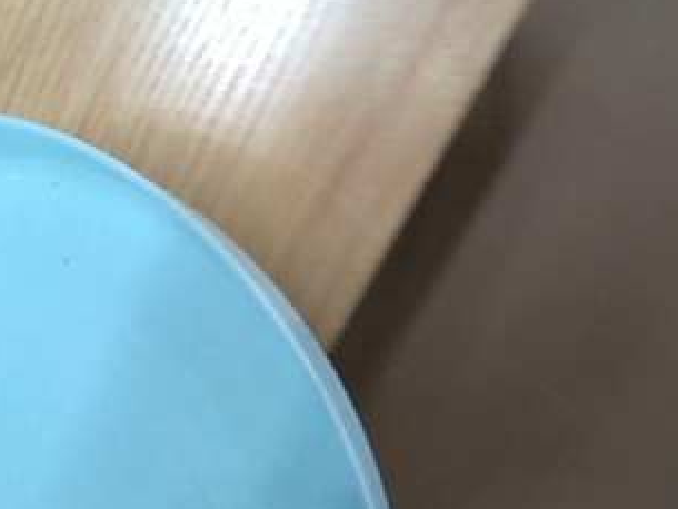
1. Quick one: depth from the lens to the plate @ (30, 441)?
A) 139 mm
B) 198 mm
B
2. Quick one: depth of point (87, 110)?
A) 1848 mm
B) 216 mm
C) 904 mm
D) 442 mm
B
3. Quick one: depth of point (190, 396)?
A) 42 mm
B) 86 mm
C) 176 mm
C
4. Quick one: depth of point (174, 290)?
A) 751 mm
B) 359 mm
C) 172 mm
C
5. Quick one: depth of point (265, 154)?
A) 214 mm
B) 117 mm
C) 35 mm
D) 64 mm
A
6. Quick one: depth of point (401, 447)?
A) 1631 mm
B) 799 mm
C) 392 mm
C
